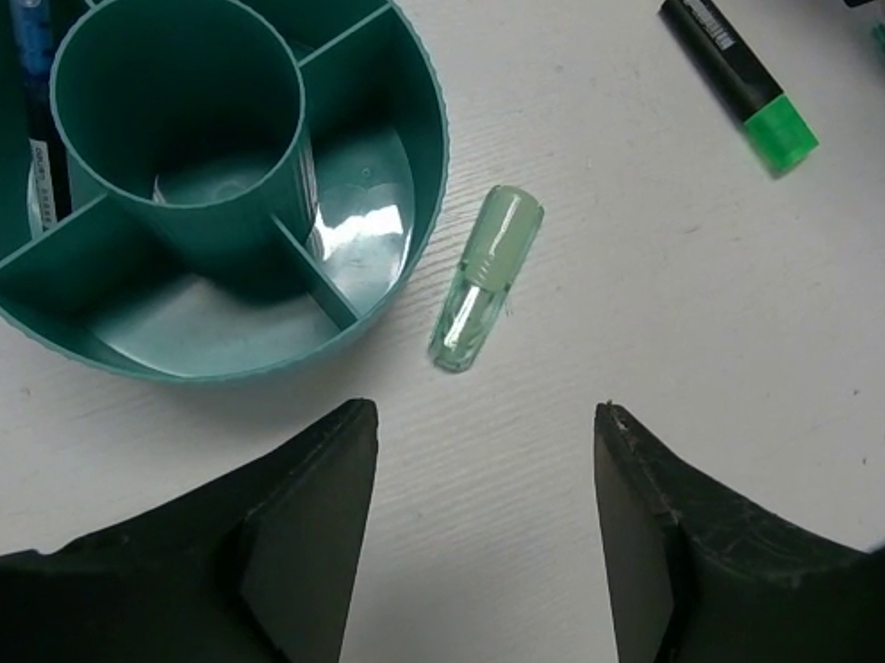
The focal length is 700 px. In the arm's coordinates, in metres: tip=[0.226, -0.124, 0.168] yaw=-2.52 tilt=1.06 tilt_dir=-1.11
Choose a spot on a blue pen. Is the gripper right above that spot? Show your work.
Blue pen: pixel (31, 50)
Spot straight below the gripper: (398, 430)
Gap right in the image ~ -0.120 m
Gap up in the image ~ 0.108 m
Image right, in the arm's axes = (cos(yaw), sin(yaw)) = (cos(-2.52), sin(-2.52)) = (-0.813, -0.582)
Image up, in the arm's axes = (-sin(yaw), cos(yaw)) = (0.582, -0.813)
Move = gap right * image right + gap up * image up = -0.120 * (-0.813, -0.582) + 0.108 * (0.582, -0.813) = (0.160, -0.018) m
New position = tip + move = (0.226, -0.124) + (0.160, -0.018) = (0.386, -0.142) m
Length of the move = sqrt(0.160**2 + (-0.018)**2) = 0.161 m
Lined up (within 0.02 m)? 0.161 >= 0.02, so no
